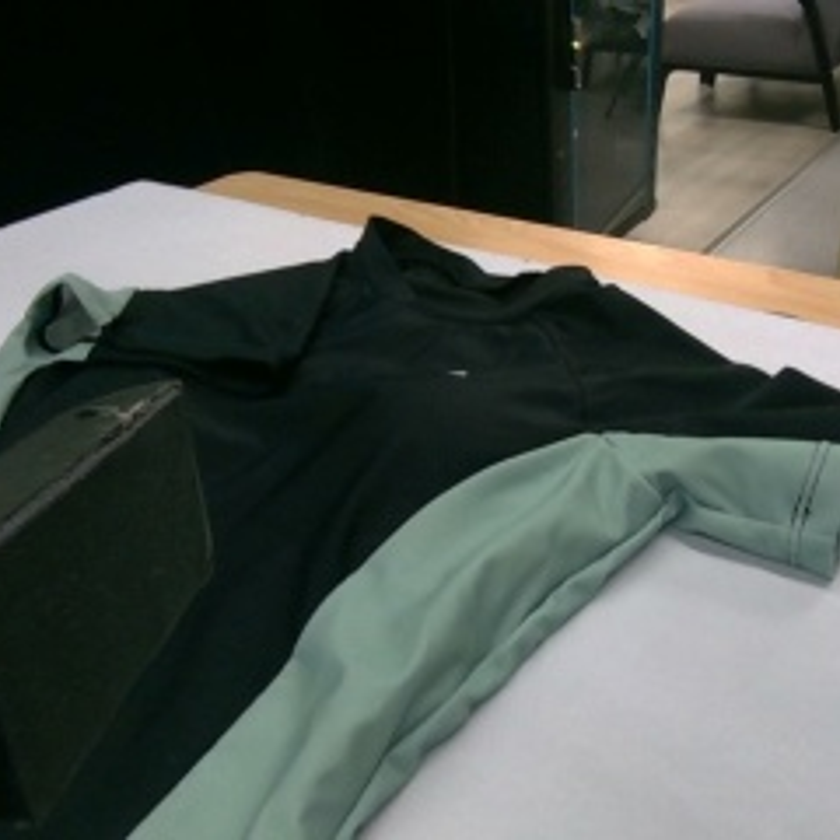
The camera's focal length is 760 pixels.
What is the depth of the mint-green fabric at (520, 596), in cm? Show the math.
True size ≈ 21.6 cm
Endpoints: (186, 777), (805, 443)
Size in the image = √((805 - 186)² + (777 - 443)²) = 703 px
Depth = focal length × true size / size in the image = 760 × 21.6 / 703 = 23.4 cm
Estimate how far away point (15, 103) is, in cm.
100.9
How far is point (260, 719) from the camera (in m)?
0.214
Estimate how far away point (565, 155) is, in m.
1.635
